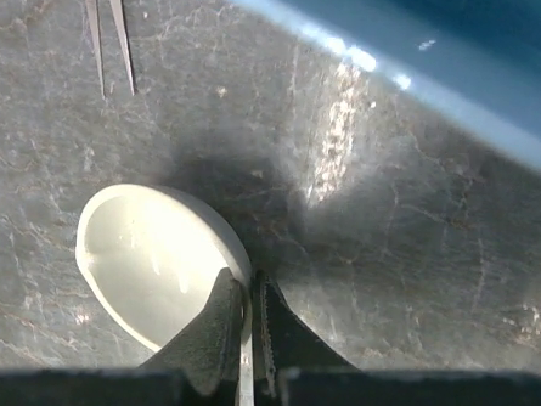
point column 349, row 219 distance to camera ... 13 cm.
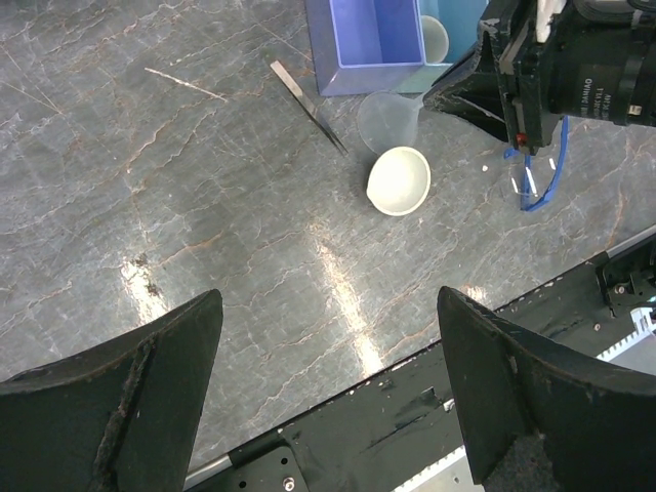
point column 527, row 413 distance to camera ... 8 cm.
